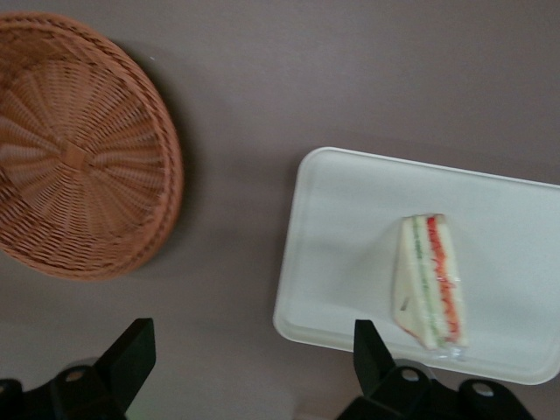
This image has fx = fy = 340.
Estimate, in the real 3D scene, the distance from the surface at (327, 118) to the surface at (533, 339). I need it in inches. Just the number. 15.2
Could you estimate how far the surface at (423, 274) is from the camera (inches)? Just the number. 14.1
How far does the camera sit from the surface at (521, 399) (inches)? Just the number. 18.2
